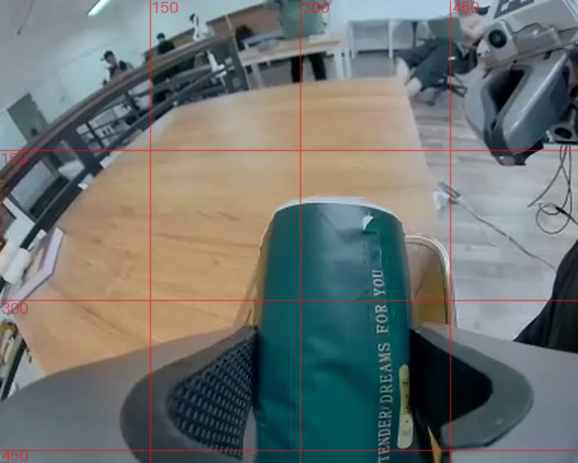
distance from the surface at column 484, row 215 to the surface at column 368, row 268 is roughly 151.1 cm
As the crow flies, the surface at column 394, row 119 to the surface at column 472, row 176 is 132.4 cm.
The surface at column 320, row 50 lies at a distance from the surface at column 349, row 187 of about 193.9 cm.
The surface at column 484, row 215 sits 107.2 cm from the camera.
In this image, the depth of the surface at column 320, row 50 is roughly 159.9 cm.
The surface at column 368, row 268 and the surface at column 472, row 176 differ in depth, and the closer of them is the surface at column 368, row 268.
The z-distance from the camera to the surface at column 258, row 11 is 375.9 cm.
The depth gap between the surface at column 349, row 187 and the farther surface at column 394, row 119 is 10.8 cm.
